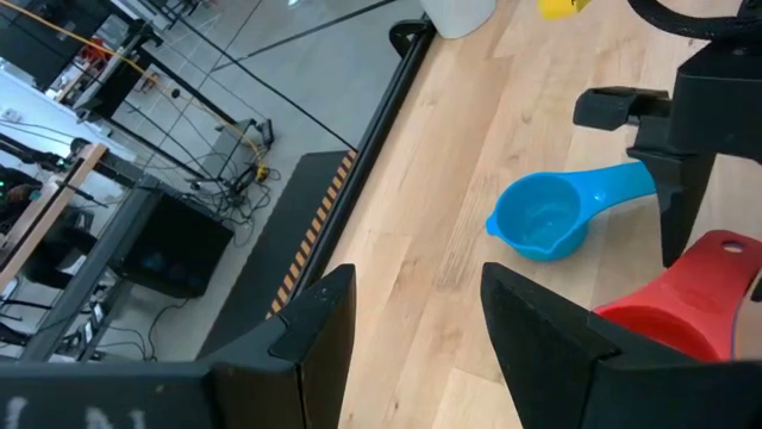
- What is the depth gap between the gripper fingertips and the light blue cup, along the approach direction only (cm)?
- 22.7 cm forward.
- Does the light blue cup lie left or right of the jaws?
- The answer is right.
